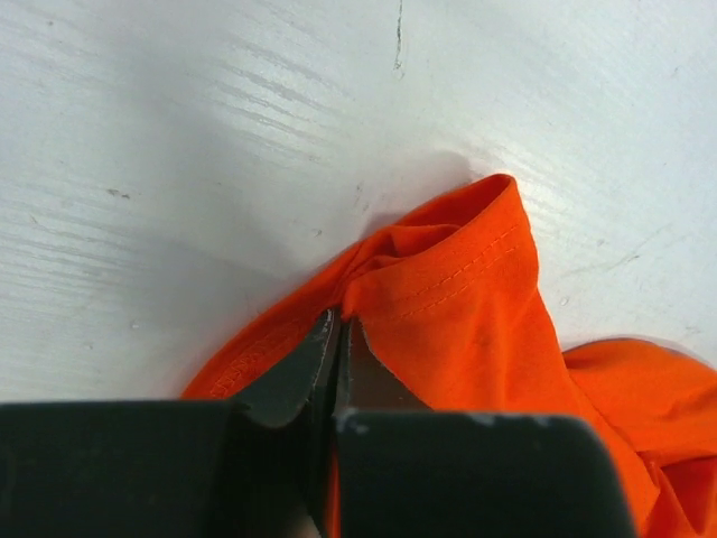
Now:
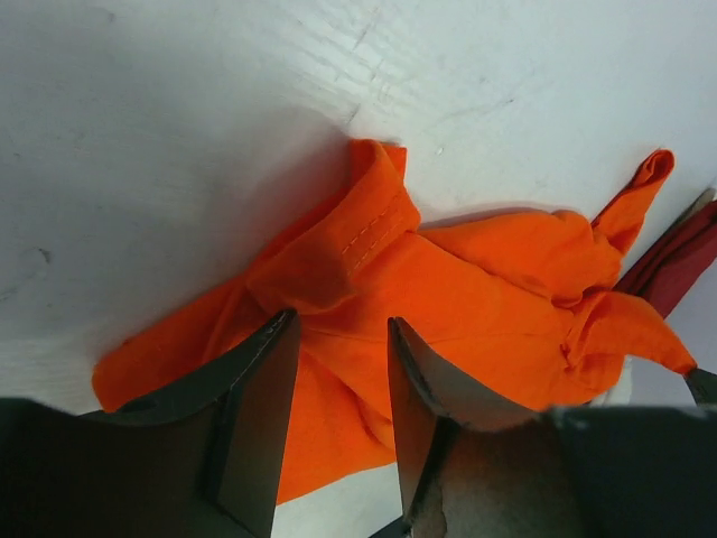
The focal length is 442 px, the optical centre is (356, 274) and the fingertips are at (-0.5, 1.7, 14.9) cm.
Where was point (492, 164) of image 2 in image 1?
[625, 311]
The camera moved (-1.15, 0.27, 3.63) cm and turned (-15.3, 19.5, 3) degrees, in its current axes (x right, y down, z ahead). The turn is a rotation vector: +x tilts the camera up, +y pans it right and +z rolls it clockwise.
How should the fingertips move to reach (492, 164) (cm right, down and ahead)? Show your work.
Match in image 1: (625, 311)
Lens distortion: small
With the camera's turn undone = (625, 311) rotated by (15.3, -19.5, -3) degrees = (449, 185)
Parallax in x = 449 - 492 = -43 px
Pixels from centre = 449 - 356 = 93 px
Depth = (focal length × move right - pixels from centre × move ahead) / parallax = (442 × (-1.15) - 93 × 3.63) / (-43) = (-508.3 - 337.59) / (-43) = -845.89 / (-43) = 19.7 cm
Right of the camera = (x - centre x) × depth / focal length = (492 - 356) × 19.7 / 442 = 6.1 cm
Down from the camera = (y - centre y) × depth / focal length = (164 - 274) × 19.7 / 442 = -4.9 cm
Offset = (right, down, depth) - fingertips = (6.1, -4.9, 19.7) - (-0.5, 1.7, 14.9) = (6.6, -6.6, 4.8) cm
Is that point where the fingertips would close? no
